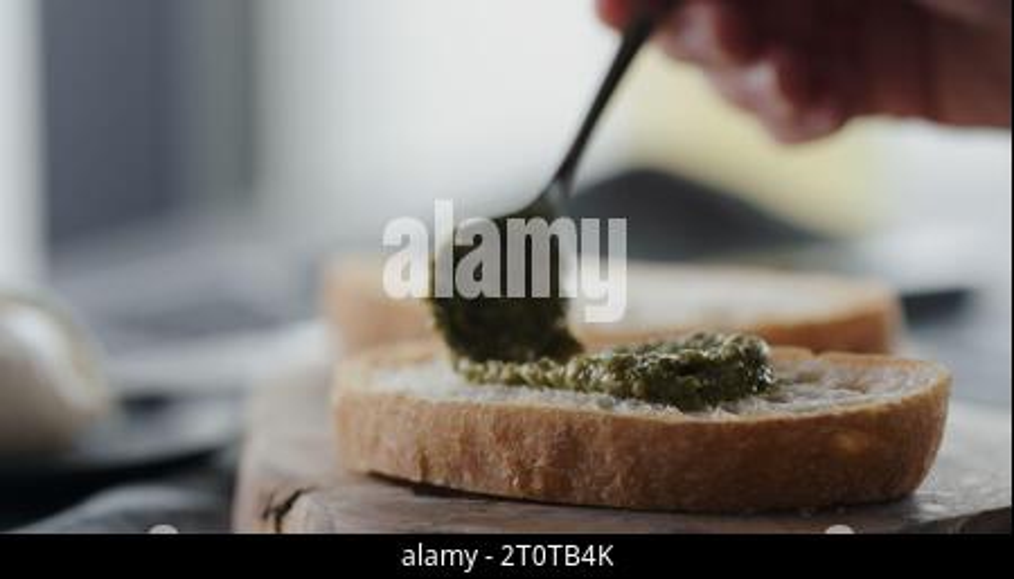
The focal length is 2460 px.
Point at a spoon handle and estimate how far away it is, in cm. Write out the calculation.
Position in the image: (605, 95)
Endpoints: (557, 188), (650, 12)
Size in pixels = sqrt((650 - 557)^2 + (188 - 12)^2) = 199 px
True size: about 4.6 cm
Depth = focal length * true size / size in pixels = 2460 * 4.6 / 199 = 56.9 cm
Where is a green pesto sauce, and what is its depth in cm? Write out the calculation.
Position in the image: (562, 361)
Endpoints: (436, 321), (769, 384)
Size in pixels = sqrt((769 - 436)^2 + (384 - 321)^2) = 339 px
True size: about 6.6 cm
Depth = focal length * true size / size in pixels = 2460 * 6.6 / 339 = 47.9 cm
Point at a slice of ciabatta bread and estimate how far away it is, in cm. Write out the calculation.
Position in the image: (650, 442)
Endpoints: (339, 429), (938, 442)
Size in pixels = sqrt((938 - 339)^2 + (442 - 429)^2) = 599 px
True size: about 11.3 cm
Depth = focal length * true size / size in pixels = 2460 * 11.3 / 599 = 46.4 cm
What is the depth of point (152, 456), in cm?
57.1
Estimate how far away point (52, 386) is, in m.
0.604
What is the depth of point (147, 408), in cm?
67.9
